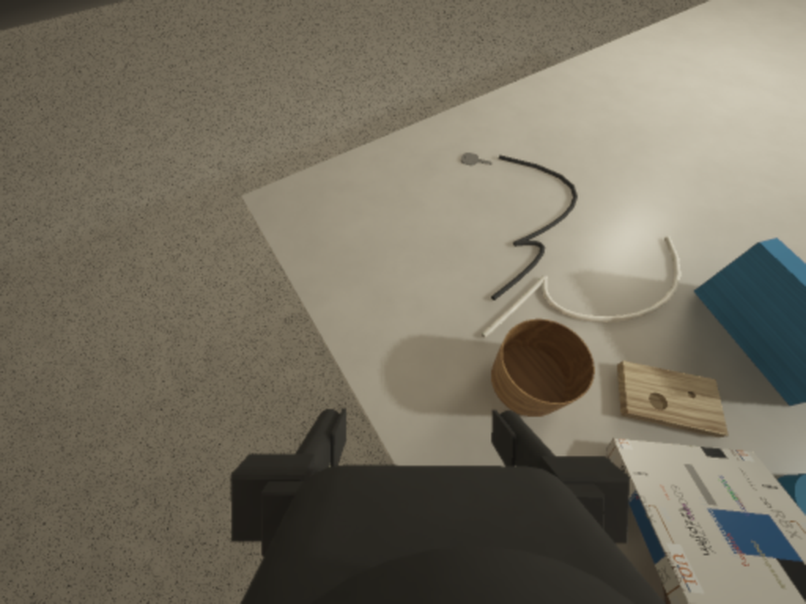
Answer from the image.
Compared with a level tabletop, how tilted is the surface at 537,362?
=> 0 deg
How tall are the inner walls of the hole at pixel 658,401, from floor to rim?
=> 0.7 centimeters
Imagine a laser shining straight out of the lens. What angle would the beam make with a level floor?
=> 59 deg
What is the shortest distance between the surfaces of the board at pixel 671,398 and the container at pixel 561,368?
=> 4.9 centimeters
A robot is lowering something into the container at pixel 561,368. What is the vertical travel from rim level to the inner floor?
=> 5.6 centimeters
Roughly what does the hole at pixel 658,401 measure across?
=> 1.6 centimeters
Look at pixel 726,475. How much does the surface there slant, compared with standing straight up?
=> 65 deg
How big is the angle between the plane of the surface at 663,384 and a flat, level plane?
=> 1 deg
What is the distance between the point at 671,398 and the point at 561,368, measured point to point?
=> 9.6 centimeters
